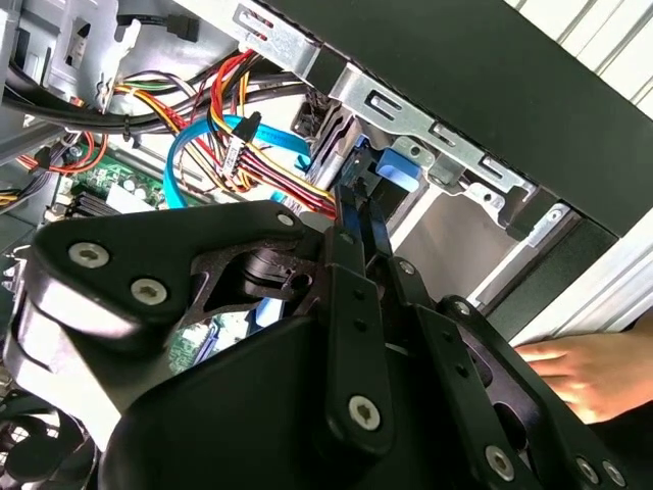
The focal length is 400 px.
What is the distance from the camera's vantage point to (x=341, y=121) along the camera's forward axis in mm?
217

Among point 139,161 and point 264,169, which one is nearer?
point 264,169

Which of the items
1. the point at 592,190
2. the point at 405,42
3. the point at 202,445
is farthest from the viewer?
the point at 592,190

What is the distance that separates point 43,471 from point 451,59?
15.76 inches

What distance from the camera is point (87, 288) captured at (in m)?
0.065

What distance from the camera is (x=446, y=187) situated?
16.3cm

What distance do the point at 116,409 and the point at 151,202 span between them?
0.908 ft

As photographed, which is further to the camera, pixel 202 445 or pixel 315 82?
pixel 315 82

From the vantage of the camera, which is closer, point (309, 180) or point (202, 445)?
point (202, 445)

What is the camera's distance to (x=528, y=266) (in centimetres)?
16.3

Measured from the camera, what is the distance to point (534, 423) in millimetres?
91

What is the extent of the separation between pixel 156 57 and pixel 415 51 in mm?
223

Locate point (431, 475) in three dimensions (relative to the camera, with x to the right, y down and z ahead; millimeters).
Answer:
(18, 40, 68)

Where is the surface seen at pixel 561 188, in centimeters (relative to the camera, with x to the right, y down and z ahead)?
(8.5, -2.0, 14.3)

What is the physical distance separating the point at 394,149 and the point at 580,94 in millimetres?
62

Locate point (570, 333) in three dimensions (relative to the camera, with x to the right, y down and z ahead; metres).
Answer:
(0.252, 0.092, 0.410)

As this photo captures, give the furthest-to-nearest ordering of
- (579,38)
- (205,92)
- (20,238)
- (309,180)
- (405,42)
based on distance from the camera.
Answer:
(20,238) → (579,38) → (205,92) → (309,180) → (405,42)

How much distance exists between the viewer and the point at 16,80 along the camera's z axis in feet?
0.587

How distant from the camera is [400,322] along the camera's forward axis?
0.106 metres

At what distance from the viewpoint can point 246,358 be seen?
0.240ft

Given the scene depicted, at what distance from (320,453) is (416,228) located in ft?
0.847

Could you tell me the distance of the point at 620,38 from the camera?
0.281 m

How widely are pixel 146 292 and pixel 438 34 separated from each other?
0.107 m
